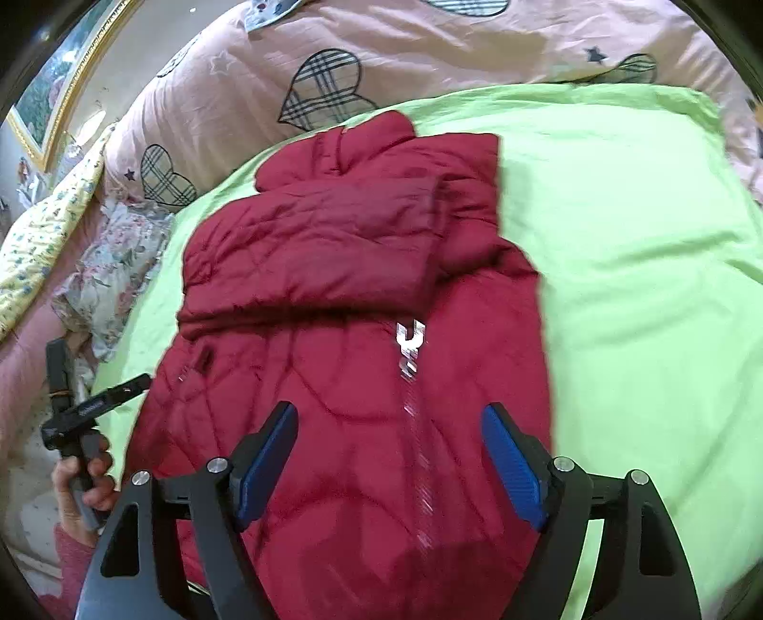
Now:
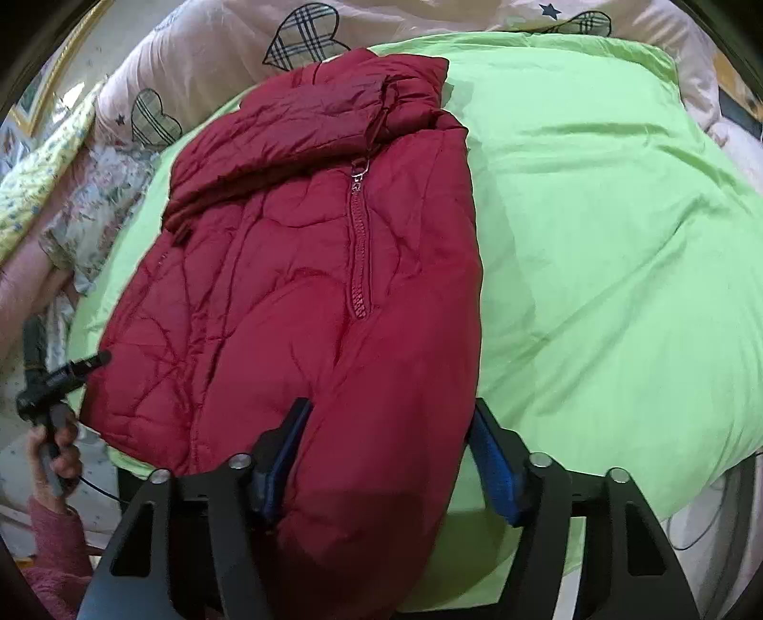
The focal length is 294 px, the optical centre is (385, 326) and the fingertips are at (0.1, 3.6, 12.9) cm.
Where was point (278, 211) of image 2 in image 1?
[312, 374]
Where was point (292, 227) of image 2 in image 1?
[332, 413]
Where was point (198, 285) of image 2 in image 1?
[227, 432]
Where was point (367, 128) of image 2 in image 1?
[419, 280]
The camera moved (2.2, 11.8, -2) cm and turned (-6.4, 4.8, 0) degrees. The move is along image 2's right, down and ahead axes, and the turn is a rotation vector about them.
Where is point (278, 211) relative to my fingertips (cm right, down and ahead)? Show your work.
Same point in image 1: (312, 374)
Lens distortion: too large to triangulate
Depth ≈ 24.4 cm
Right of the camera ≈ -9.9 cm
Down from the camera ≈ -10.6 cm
From the fingertips = (right, down, depth) - fingertips = (-9.9, -10.6, 24.4) - (0.1, 3.6, 12.9) = (-10.0, -14.2, 11.5) cm
Between the fingers? no
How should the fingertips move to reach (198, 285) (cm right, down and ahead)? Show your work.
Same point in image 1: (227, 432)
Lens distortion: too large to triangulate
Depth ≈ 25.1 cm
Right of the camera ≈ -18.9 cm
Down from the camera ≈ -4.1 cm
From the fingertips = (right, down, depth) - fingertips = (-18.9, -4.1, 25.1) - (0.1, 3.6, 12.9) = (-19.0, -7.7, 12.2) cm
Between the fingers? no
